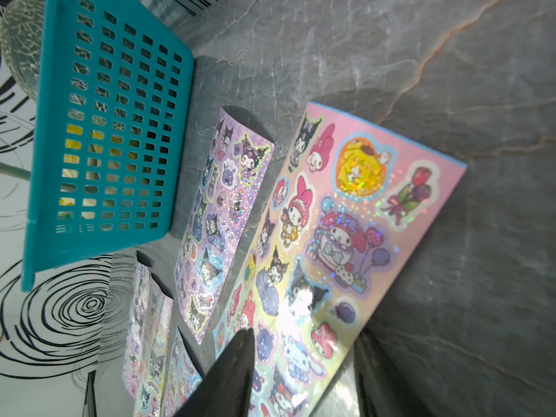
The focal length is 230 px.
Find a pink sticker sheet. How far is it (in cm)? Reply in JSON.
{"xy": [239, 157], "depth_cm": 16.6}
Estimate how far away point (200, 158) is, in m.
0.225
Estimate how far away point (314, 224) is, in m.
0.110
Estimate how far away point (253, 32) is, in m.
0.175
